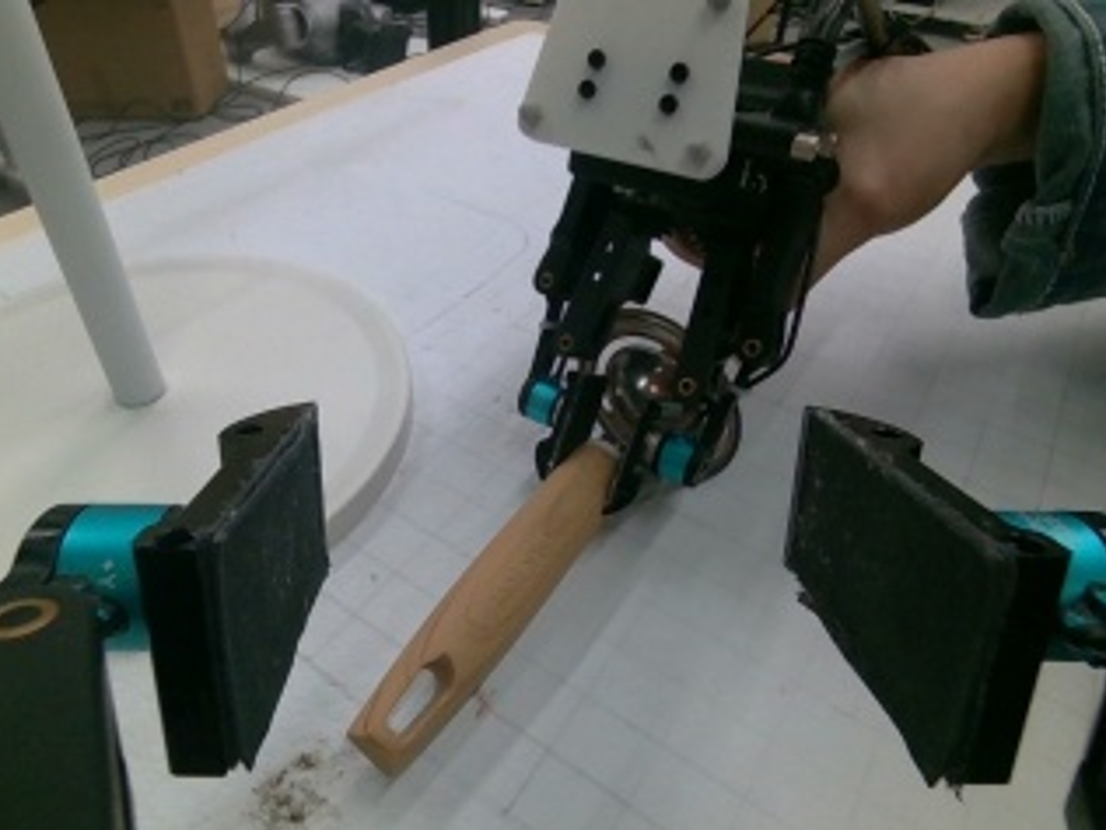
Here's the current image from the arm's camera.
[request] How broad is the handle?
[reply] 22 mm.
[request] Guess how far the tall pole is from the lens.
[reply] 237 mm.
